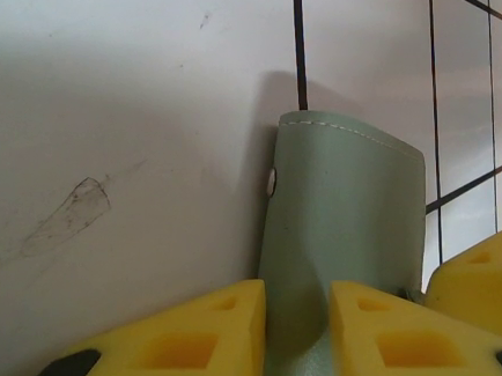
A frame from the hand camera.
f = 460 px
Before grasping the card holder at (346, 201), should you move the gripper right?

yes

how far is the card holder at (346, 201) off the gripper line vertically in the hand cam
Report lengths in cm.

up: 1.2 centimetres

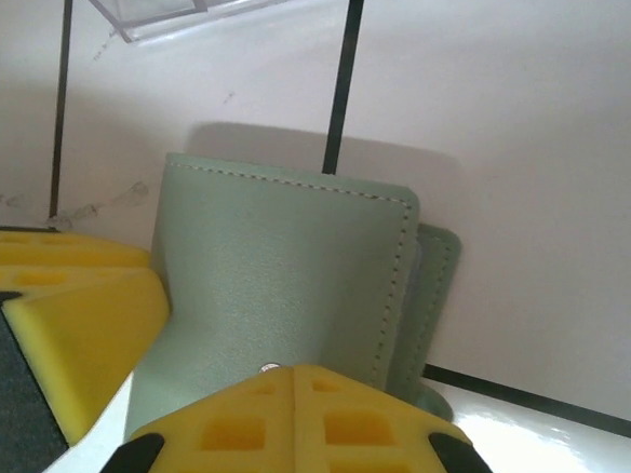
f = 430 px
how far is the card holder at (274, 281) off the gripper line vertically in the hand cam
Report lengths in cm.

up: 1.5 centimetres

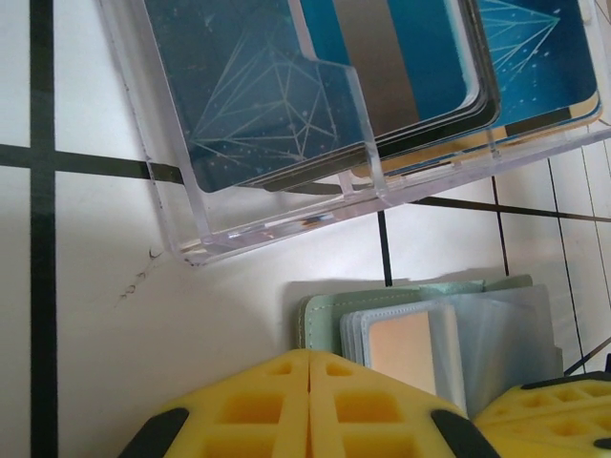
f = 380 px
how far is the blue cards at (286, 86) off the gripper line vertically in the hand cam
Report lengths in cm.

up: 6.5 centimetres

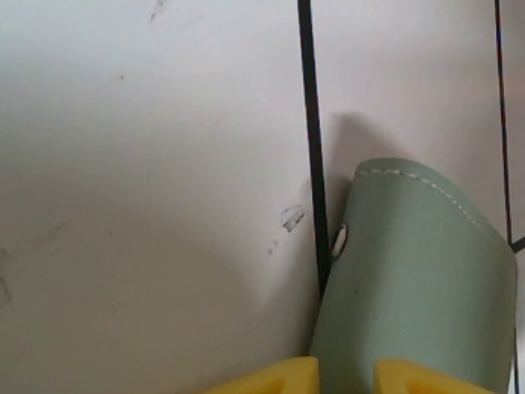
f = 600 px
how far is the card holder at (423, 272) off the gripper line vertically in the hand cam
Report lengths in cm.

up: 0.7 centimetres

